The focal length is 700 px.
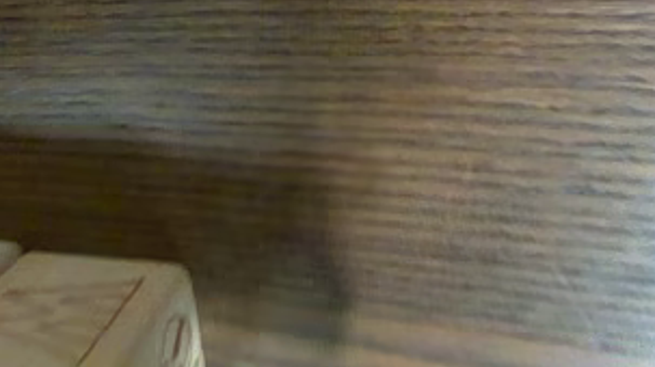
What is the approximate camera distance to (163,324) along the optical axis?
0.10 meters

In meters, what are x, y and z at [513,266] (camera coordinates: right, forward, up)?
(0.025, 0.098, -0.011)

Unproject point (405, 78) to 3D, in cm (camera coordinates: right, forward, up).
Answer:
(0.9, 8.9, 1.3)

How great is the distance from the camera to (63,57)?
9.7 cm

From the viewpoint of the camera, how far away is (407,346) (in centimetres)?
10.7

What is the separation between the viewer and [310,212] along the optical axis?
0.10m

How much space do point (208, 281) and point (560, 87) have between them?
0.191ft

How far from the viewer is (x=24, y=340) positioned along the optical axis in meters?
0.09

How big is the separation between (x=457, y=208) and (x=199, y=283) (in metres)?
0.04

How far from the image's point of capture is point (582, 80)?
0.280 feet

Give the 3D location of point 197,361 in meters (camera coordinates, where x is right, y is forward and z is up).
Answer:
(-0.021, 0.113, -0.029)

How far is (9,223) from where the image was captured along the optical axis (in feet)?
0.37

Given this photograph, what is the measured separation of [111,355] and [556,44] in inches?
2.65

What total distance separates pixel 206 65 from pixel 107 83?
1.6 cm

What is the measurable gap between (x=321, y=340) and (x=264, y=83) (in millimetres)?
42

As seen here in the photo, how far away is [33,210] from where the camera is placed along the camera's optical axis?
0.11 meters

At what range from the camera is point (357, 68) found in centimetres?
9.0
